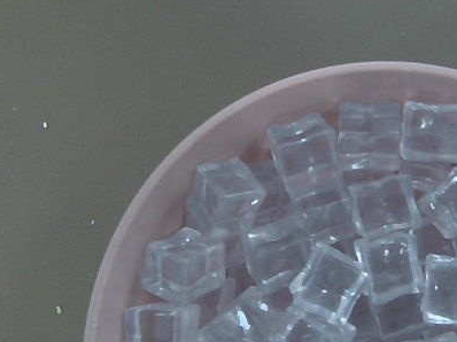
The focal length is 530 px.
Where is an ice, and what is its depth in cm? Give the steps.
Pixel: (160, 329)
Opposite edges: (127, 338), (196, 340)
Size in the image = √((196 - 127)² + (340 - 338)²) = 69 px
True size ≈ 2.5 cm
Depth = focal length · true size / size in the image = 530 · 2.5 / 69 = 19.2 cm
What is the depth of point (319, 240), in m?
0.213
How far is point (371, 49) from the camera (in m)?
0.294
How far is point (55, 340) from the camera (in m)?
0.265
